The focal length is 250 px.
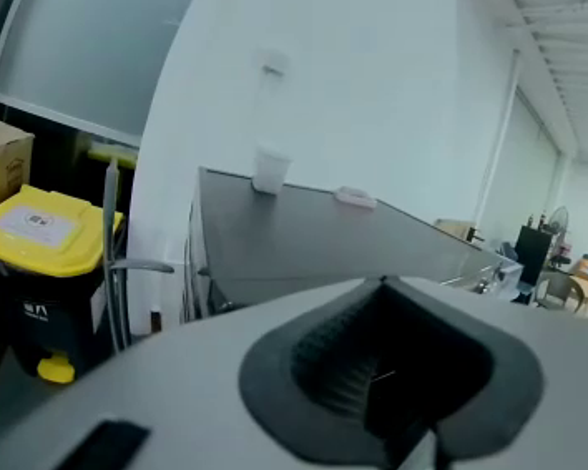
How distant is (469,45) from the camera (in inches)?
41.09

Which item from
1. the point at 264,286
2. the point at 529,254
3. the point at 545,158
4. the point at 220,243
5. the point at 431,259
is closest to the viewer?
the point at 264,286

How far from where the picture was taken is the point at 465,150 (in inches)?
56.86

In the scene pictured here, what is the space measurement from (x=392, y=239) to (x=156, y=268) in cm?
42.2

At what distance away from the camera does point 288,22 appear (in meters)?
0.756

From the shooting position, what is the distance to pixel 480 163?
1.590 meters

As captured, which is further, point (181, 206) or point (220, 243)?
point (181, 206)

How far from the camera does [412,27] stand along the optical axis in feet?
2.909

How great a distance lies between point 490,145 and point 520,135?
47.21 inches

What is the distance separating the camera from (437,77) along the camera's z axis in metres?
1.078

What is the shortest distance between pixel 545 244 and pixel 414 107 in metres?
2.414

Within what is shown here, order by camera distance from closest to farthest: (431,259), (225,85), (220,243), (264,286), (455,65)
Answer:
(264,286) → (220,243) → (431,259) → (225,85) → (455,65)

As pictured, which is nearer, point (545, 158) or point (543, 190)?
point (545, 158)

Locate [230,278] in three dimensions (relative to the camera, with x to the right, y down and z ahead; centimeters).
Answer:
(-5.9, 4.0, 25.1)

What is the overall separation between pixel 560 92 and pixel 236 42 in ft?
12.407

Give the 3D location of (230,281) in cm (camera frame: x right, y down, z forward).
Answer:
(-5.8, 4.3, 24.6)

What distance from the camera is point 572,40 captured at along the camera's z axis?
0.813 meters

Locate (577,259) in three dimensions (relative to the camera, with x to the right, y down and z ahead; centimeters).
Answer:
(574.2, 108.2, 332.1)

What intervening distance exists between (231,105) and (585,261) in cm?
659.3

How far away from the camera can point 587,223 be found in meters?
3.044

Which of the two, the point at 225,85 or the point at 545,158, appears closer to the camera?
the point at 225,85

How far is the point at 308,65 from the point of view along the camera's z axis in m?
0.863

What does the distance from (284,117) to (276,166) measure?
0.511 meters
